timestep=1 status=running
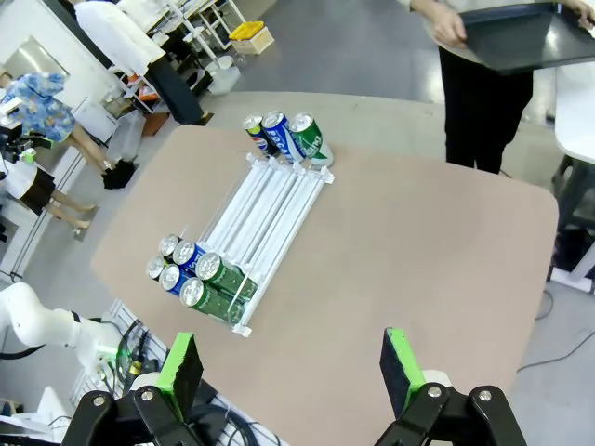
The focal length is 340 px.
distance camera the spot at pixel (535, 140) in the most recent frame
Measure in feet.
4.8
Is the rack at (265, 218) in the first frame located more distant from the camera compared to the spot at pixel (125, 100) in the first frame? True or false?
false
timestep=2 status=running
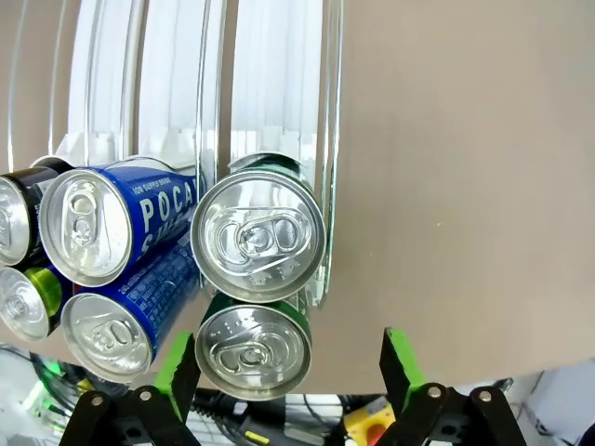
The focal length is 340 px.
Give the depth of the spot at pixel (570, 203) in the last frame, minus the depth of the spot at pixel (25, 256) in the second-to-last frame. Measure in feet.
-10.1
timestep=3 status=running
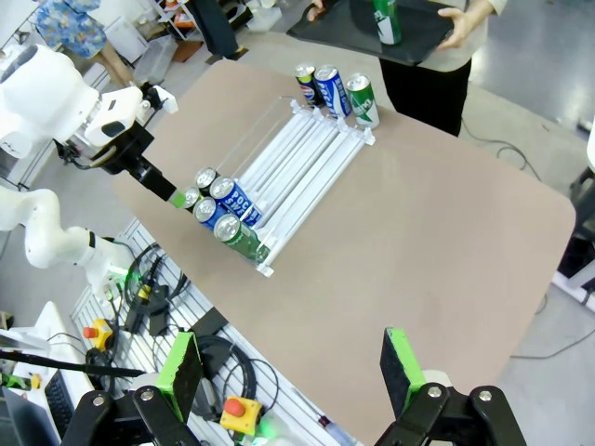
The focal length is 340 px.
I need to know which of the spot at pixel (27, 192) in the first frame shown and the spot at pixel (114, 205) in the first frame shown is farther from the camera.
spot at pixel (114, 205) in the first frame shown
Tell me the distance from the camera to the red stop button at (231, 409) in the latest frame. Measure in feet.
2.2
